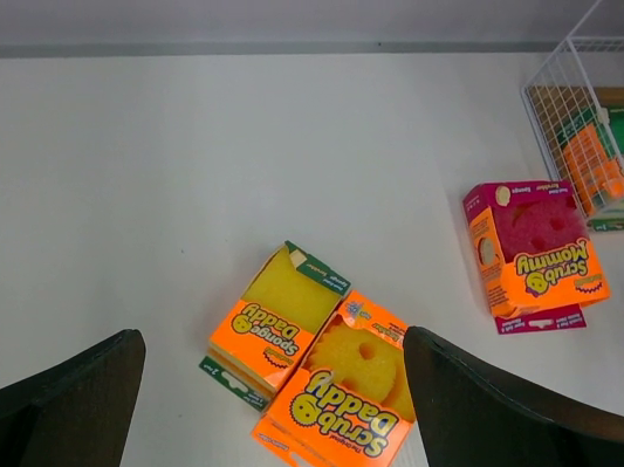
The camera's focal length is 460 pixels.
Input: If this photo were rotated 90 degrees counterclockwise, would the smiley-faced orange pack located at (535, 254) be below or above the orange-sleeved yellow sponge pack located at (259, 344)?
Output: above
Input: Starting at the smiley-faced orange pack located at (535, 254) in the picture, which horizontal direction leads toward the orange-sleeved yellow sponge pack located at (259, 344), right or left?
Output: left
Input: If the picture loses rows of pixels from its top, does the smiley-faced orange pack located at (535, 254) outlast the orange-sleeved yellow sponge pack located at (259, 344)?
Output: no
